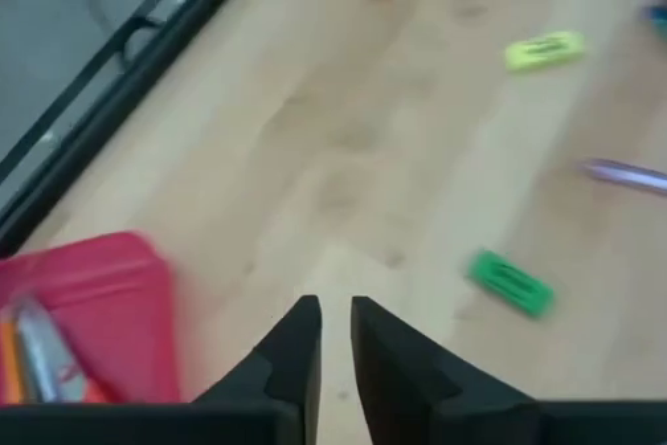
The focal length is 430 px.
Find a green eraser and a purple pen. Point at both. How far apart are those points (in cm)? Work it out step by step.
Green eraser: pixel (495, 273), depth ≈ 25.8 cm
Purple pen: pixel (604, 170), depth ≈ 27.1 cm
Difference in the image plane ≈ 10.0 cm
Depth difference = 27.1 − 25.8 = 1.3 cm
Distance = √(difference in the image plane² + depth difference²) = √(10.0² + 1.3²) = 10.1 cm
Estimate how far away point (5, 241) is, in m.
0.317
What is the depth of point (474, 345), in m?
0.251
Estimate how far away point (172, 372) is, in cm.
27.2
